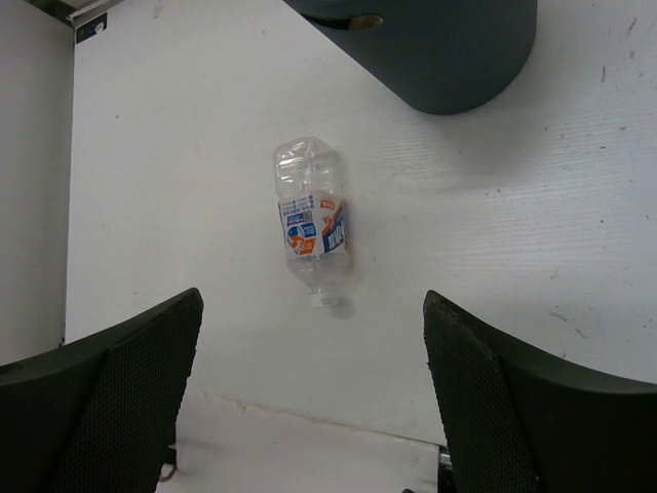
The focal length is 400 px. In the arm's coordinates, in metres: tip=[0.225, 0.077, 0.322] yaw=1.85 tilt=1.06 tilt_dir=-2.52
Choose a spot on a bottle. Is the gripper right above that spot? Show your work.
Bottle: at (309, 180)
Where the gripper would land: (474, 289)
Error right in the image ~ -0.177 m
Error up in the image ~ 0.127 m
Image right, in the arm's axes = (cos(yaw), sin(yaw)) = (cos(1.85), sin(1.85)) = (-0.276, 0.961)
Image up, in the arm's axes = (-sin(yaw), cos(yaw)) = (-0.961, -0.276)
Move = error right * image right + error up * image up = -0.177 * (-0.276, 0.961) + 0.127 * (-0.961, -0.276) = (-0.073, -0.205) m
New position = tip + move = (0.225, 0.077) + (-0.073, -0.205) = (0.152, -0.128) m
Distance to move = sqrt((-0.073)**2 + (-0.205)**2) = 0.218 m
Lined up (within 0.02 m)? 0.218 >= 0.02, so no
